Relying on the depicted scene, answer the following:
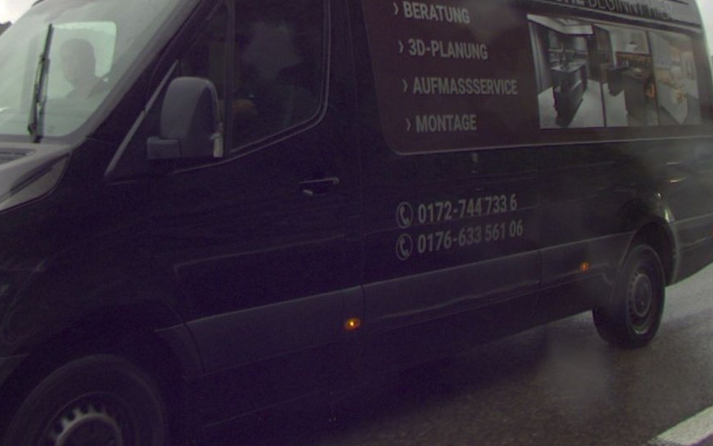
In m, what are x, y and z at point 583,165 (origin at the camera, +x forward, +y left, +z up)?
(5.40, -1.37, 0.36)

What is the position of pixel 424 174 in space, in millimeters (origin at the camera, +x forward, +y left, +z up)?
(4007, -311, 222)

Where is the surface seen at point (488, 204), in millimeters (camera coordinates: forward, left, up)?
(4578, -682, 102)

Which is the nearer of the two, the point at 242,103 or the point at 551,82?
the point at 242,103

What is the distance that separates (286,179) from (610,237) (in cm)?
289

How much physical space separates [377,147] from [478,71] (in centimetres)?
105

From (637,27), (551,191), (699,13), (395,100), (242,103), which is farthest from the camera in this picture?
(699,13)

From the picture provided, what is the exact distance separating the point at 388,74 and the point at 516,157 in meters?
1.07

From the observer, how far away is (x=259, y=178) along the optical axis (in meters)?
3.27

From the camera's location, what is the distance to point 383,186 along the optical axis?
13.3ft

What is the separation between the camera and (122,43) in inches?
177

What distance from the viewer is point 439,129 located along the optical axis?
425 cm

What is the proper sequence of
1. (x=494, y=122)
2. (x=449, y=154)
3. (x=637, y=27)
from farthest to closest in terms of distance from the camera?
(x=637, y=27), (x=494, y=122), (x=449, y=154)

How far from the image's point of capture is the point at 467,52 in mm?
4476

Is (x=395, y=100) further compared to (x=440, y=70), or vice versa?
(x=440, y=70)

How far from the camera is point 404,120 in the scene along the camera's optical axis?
4.05m

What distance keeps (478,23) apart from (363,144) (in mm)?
1263

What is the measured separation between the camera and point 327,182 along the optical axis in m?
3.69

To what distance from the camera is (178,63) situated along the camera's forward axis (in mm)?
5072

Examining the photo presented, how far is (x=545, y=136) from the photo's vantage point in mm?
4975

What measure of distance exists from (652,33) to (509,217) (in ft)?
7.65

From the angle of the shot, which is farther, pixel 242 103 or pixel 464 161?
pixel 464 161

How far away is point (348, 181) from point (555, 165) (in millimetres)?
1701
